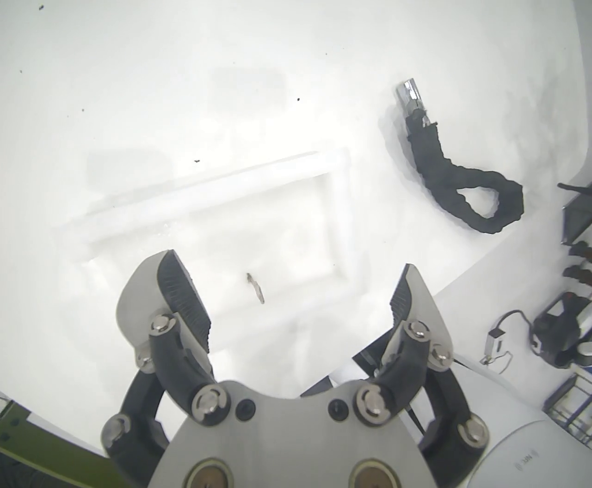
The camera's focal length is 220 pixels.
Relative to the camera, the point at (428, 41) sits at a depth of 0.225 metres.
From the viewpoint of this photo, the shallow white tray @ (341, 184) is 0.229 metres away.
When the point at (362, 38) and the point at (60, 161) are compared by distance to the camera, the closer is the point at (60, 161).
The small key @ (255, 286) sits 0.247 metres from the camera.
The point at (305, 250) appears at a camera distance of 0.253 metres.
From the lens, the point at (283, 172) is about 0.209 metres away.
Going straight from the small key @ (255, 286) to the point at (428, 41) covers 0.334 metres.
